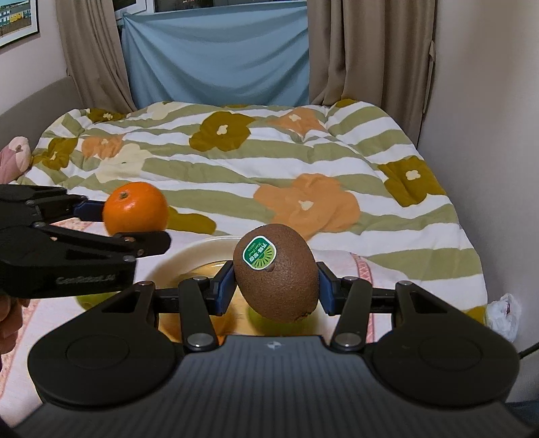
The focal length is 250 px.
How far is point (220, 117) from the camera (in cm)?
96.0
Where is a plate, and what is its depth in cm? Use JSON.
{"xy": [182, 256], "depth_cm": 28.8}
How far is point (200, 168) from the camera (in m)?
0.779
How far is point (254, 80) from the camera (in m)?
1.302
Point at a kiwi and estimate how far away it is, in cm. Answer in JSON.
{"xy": [276, 273], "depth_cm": 11.8}
